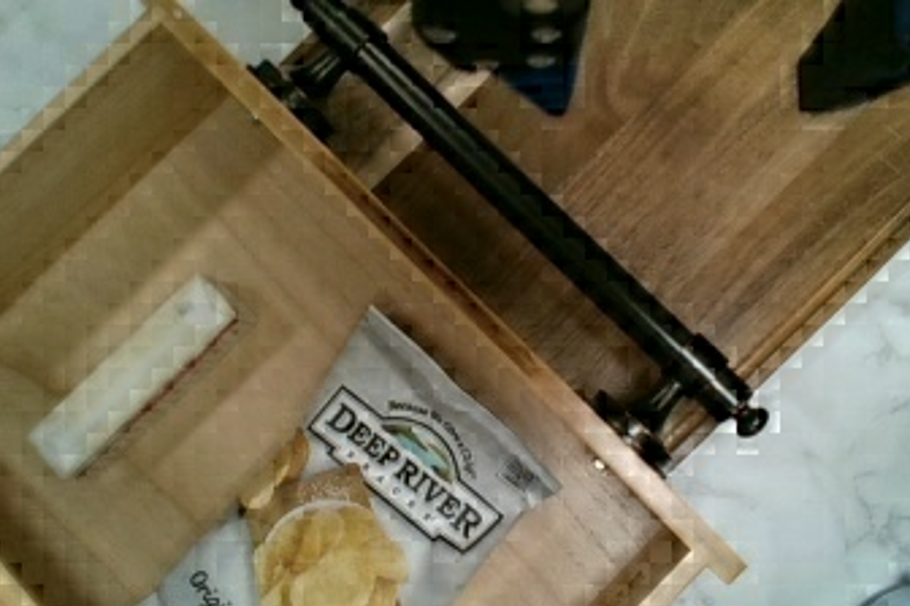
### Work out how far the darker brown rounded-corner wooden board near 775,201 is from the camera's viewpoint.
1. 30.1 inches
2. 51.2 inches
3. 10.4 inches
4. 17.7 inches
4

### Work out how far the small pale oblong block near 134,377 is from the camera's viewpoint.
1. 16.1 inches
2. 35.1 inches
1

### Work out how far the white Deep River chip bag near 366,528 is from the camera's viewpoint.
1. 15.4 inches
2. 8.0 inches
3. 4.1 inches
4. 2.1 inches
1

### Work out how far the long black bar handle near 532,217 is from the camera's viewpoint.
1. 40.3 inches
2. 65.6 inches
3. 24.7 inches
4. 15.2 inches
4

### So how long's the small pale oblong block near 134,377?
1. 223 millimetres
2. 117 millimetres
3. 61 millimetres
2

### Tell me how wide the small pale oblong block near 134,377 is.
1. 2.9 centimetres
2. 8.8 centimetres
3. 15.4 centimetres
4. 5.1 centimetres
1

